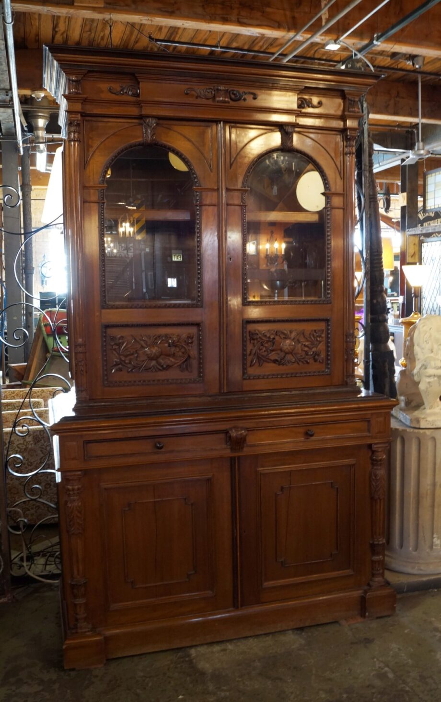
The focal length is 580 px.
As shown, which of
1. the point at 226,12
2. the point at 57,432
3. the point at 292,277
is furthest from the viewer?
the point at 226,12

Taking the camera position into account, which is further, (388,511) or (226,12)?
(226,12)

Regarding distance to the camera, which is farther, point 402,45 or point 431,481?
point 402,45

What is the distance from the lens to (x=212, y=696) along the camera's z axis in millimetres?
1955

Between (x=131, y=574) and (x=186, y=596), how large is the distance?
236mm

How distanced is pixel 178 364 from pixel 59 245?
7616 mm

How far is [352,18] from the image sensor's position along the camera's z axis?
367cm

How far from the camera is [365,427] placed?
2.36 meters

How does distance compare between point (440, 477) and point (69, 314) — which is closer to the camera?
point (69, 314)

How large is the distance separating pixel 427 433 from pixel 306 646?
1053 millimetres

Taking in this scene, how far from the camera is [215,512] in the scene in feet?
7.37

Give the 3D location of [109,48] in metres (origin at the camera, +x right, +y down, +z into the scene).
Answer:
(-0.38, -1.04, 2.00)

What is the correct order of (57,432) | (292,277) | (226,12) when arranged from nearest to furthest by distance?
1. (57,432)
2. (292,277)
3. (226,12)

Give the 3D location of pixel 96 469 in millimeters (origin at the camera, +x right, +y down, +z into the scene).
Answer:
(-447, 427, 2100)

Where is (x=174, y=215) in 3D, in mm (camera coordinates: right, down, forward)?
(-177, -523, 2252)

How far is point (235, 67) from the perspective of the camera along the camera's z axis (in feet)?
7.15

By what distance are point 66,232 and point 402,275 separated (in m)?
8.07

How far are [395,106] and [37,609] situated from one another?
531 cm

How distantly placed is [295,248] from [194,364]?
64 centimetres

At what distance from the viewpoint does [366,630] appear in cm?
232

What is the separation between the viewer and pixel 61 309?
6.93m

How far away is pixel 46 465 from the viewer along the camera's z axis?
3287 millimetres

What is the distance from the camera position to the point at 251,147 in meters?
2.28
